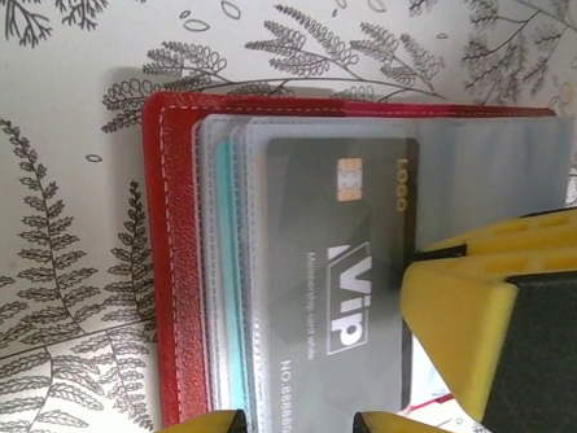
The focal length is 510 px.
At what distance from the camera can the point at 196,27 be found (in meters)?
0.122

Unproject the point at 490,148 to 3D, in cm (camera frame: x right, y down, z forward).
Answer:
(6.7, -2.2, 16.8)

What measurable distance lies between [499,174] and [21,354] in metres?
0.152

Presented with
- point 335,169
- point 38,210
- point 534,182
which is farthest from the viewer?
point 534,182

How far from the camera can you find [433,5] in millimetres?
163

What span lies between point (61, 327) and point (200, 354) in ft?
0.104

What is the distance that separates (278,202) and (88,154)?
0.043 m

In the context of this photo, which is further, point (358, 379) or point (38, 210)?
point (358, 379)

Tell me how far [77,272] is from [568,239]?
4.81 inches

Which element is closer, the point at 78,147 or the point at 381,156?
the point at 78,147

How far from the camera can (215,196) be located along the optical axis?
11.6 centimetres

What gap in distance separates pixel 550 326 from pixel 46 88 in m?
0.115

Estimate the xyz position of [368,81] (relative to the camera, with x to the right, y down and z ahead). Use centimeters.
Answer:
(2.4, -4.0, 15.2)

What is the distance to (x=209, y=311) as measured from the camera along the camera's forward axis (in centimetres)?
11.9

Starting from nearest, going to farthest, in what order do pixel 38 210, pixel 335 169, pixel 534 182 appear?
1. pixel 38 210
2. pixel 335 169
3. pixel 534 182

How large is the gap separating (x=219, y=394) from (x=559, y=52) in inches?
7.28

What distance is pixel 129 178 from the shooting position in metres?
0.116

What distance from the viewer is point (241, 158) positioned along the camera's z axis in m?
0.116

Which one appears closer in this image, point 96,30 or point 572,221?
point 96,30

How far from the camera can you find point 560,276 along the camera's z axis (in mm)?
102

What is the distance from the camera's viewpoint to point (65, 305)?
11.1 cm

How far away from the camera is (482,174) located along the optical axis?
0.551ft

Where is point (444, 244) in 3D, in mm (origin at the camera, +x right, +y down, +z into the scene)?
(46, 8, 149)
